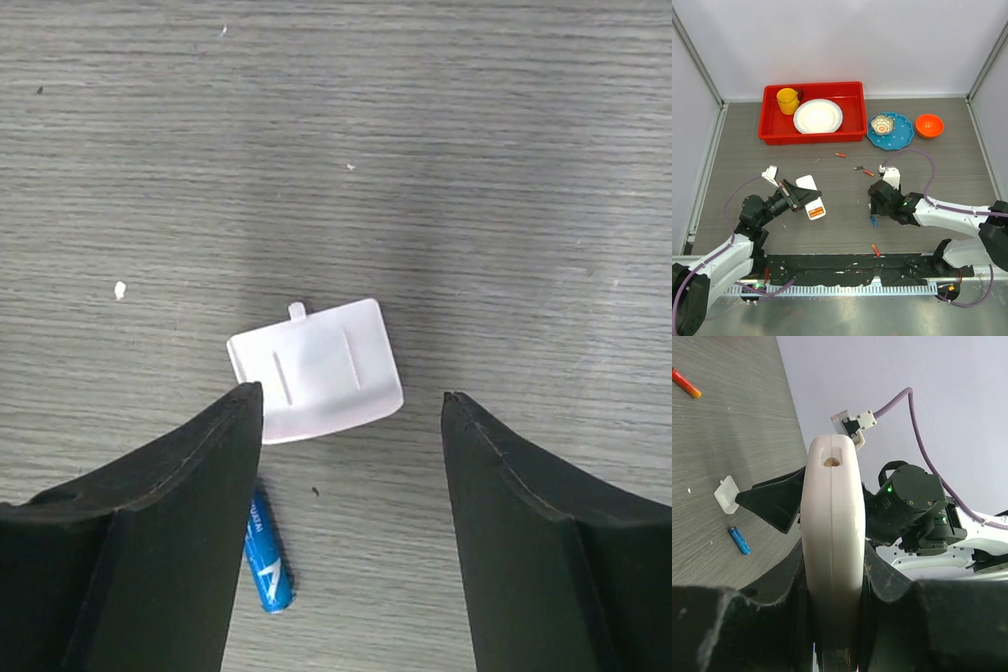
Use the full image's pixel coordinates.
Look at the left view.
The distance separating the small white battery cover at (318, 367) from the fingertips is 1.0 inches.
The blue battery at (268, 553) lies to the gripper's left.
